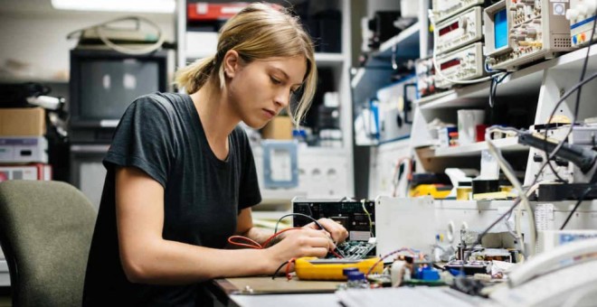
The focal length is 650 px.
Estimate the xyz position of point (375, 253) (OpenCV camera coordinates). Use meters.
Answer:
(0.18, 0.24, 1.52)

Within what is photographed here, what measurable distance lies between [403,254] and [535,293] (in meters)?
0.59

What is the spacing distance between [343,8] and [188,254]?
9.01 ft

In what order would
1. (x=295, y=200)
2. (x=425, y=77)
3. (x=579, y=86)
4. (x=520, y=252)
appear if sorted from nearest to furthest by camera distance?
(x=579, y=86) → (x=520, y=252) → (x=295, y=200) → (x=425, y=77)

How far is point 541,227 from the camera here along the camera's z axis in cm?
139

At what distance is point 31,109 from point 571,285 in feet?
10.0

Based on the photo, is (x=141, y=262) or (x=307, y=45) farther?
(x=307, y=45)

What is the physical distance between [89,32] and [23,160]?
32.5 inches

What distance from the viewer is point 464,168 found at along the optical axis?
2535 millimetres

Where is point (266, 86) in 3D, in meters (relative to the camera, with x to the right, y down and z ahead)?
(-0.08, -0.16, 1.56)

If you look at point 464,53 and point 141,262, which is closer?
point 141,262

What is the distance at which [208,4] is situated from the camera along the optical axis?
377cm

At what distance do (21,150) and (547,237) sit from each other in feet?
9.46

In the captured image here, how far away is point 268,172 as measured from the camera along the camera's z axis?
352 centimetres

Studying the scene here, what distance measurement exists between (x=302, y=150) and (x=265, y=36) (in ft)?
6.83

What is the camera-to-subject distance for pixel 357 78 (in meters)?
3.59

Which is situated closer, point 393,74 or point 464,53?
point 464,53

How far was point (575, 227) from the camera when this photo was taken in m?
1.32

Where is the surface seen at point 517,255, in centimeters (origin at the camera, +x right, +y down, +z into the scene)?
(51, 24, 149)

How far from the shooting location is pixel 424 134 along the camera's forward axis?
256 centimetres

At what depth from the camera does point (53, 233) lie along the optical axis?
1846 millimetres

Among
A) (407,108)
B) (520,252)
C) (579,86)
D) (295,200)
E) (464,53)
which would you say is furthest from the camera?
(407,108)

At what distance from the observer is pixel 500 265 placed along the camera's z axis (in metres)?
1.39
